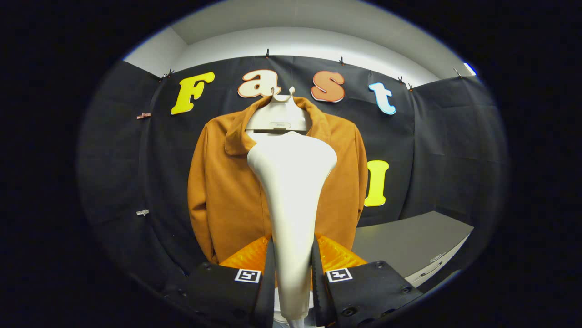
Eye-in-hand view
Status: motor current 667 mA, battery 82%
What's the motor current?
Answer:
667 mA
distance from the spot at pixel (x=325, y=233) to the garment steamer at pixel (x=291, y=191)? Reply in plain English.
Answer:
About 0.25 m.
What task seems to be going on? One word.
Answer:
Steaming
Could you estimate how much farther the jacket at pixel (x=227, y=191) is from the camera than the garment steamer at pixel (x=291, y=191)? Reply in plain English.
Answer:
My estimate is 0.17 m.
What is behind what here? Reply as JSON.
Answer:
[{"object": "orange-brown garment", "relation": "behind", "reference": "white handheld device"}, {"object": "black backdrop", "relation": "behind", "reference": "orange-brown garment"}]
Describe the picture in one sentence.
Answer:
A wide-angle view shows a gripper holding a white handheld device in front of a hanging orange-brown garment, with colourful letters on a black backdrop.
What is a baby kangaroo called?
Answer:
A joey
